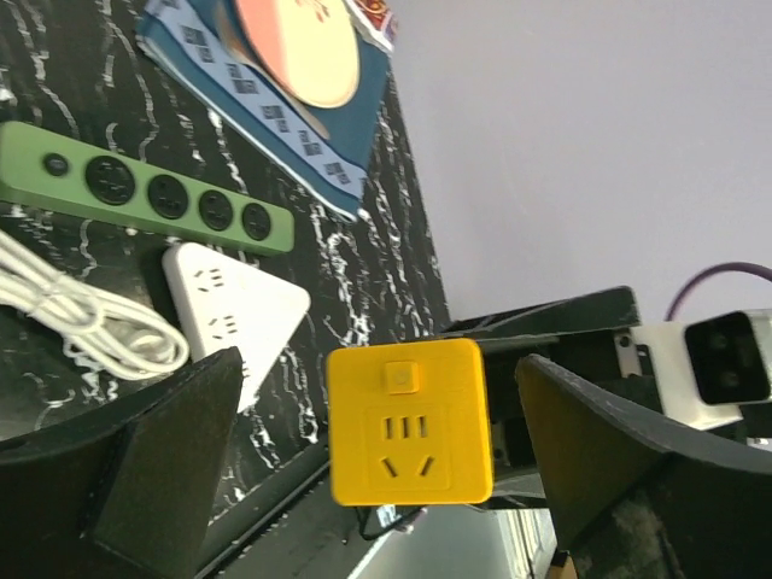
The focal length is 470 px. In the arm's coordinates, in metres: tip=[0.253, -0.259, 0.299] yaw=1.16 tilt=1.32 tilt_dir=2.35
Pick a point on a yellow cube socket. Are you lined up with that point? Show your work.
Yellow cube socket: pixel (408, 403)
Where the gripper would land if lowered straight down: (22, 382)
Gap right in the picture ≈ 0.029 m
Gap up in the picture ≈ -0.015 m
Picture right, in the arm's axes = (cos(yaw), sin(yaw)) = (cos(1.16), sin(1.16)) = (0.399, 0.917)
Picture up, in the arm's axes = (-sin(yaw), cos(yaw)) = (-0.917, 0.399)
Move = gap right · picture right + gap up · picture up = 0.029 · (0.399, 0.917) + (-0.015) · (-0.917, 0.399) = (0.025, 0.021) m
Target = tip + move = (0.253, -0.259) + (0.025, 0.021) = (0.278, -0.238) m
Length of the move = √(0.025² + 0.021²) = 0.033 m
Lined up (within 0.02 m)? 0.033 ≥ 0.02, so no
